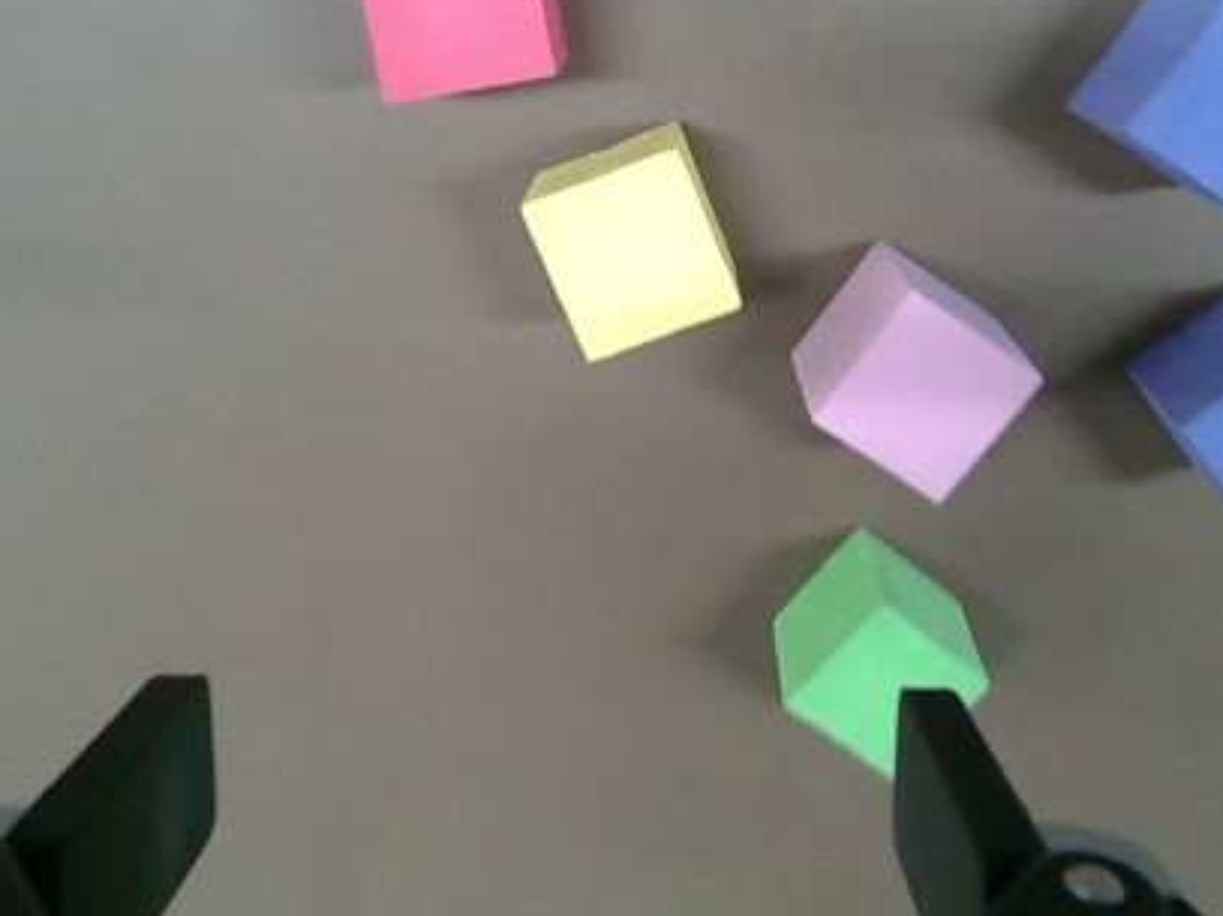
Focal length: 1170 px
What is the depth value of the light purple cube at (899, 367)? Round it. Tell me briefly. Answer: Depth: 42 centimetres.
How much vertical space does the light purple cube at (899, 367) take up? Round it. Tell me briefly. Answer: Its top is 6 centimetres up.
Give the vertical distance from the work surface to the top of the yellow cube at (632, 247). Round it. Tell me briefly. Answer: Its top is 6 centimetres up.
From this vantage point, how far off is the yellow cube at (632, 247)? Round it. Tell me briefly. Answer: Maybe 41 centimetres.
